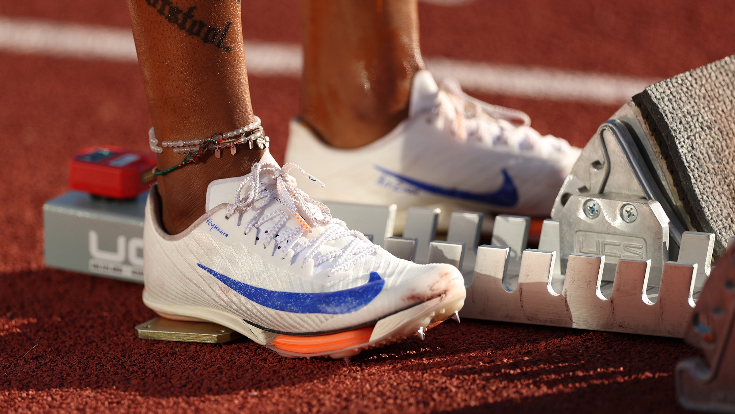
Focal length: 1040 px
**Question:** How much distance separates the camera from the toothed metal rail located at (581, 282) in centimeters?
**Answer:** 83.5 cm.

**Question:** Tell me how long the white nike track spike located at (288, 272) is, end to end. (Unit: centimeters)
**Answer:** 25.1 cm.

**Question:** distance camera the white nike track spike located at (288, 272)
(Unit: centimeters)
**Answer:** 80.4 cm.

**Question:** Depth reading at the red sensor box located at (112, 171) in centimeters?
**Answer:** 103.3 cm.

